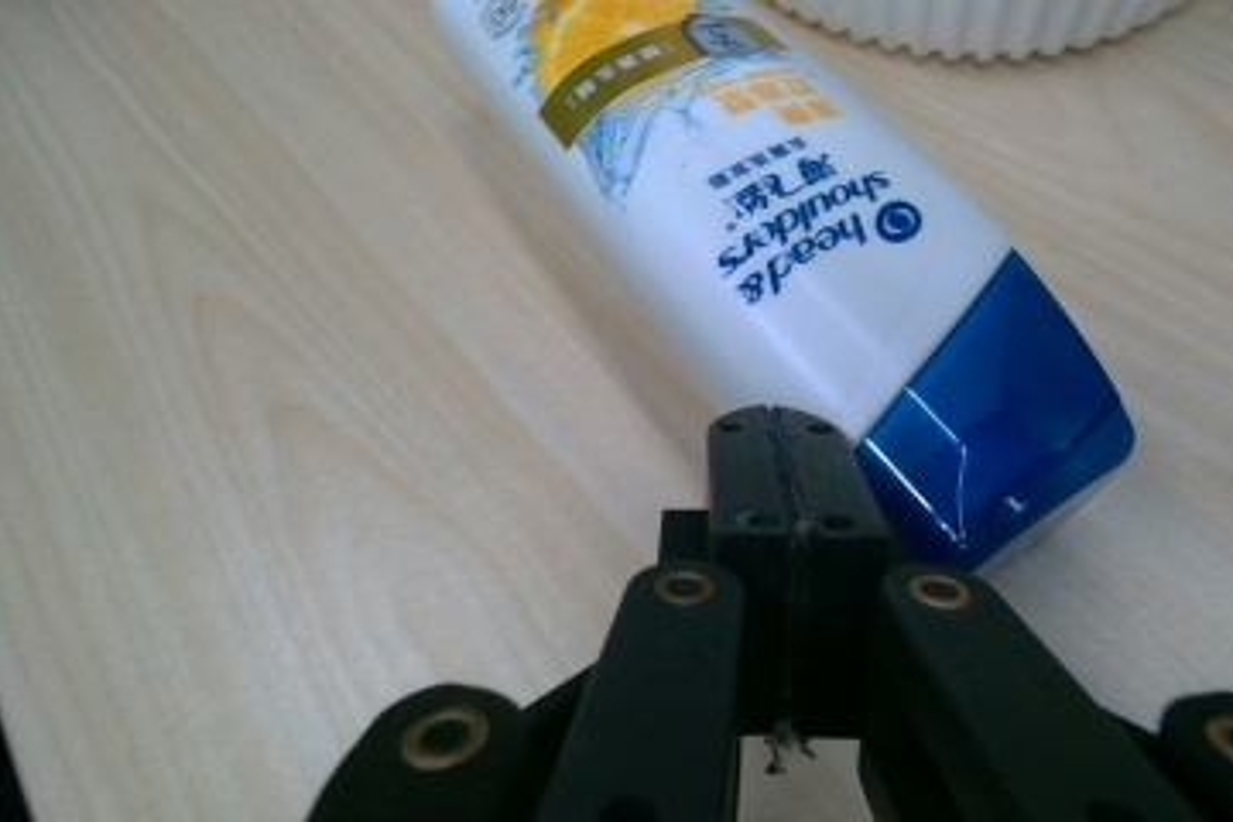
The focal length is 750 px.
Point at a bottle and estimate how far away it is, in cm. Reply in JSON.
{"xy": [847, 303], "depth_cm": 11.2}
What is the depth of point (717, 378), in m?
0.111
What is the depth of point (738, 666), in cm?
6.0
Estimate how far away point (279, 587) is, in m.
0.140
